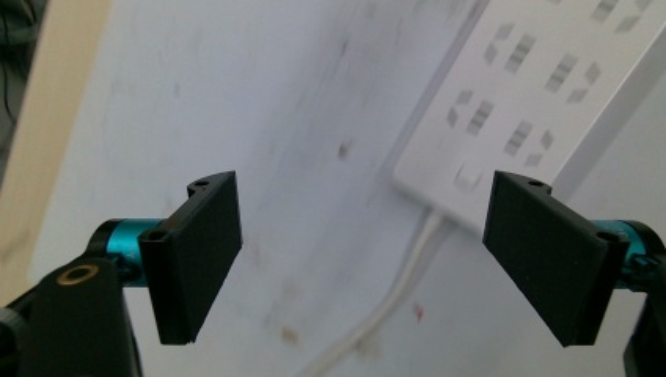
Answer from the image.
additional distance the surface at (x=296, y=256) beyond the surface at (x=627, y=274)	21.0 cm.
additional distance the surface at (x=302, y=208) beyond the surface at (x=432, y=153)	6.0 cm.
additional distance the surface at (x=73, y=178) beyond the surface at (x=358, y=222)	6.9 cm.
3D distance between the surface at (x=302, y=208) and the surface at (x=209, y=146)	9.6 cm.
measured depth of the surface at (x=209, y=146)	28.8 cm.
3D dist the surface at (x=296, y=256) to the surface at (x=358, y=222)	6.1 cm.
